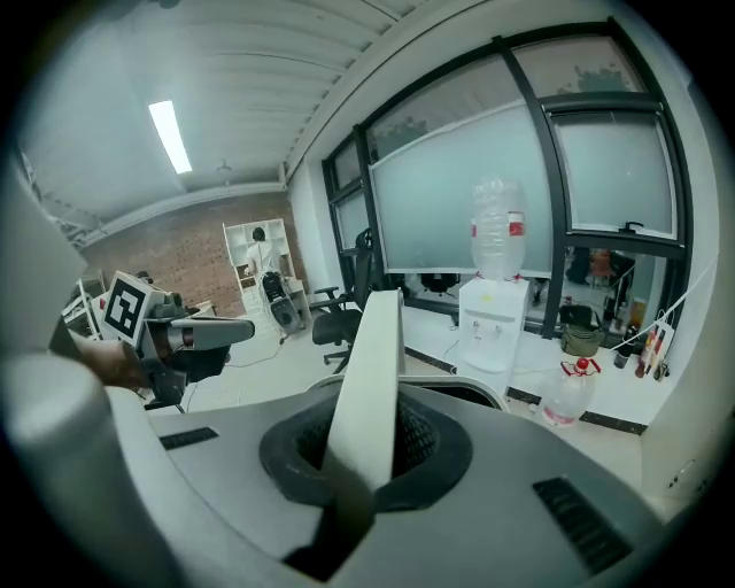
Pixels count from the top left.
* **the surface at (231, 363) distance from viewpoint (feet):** 6
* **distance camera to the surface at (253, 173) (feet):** 8
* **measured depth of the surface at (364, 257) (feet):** 4
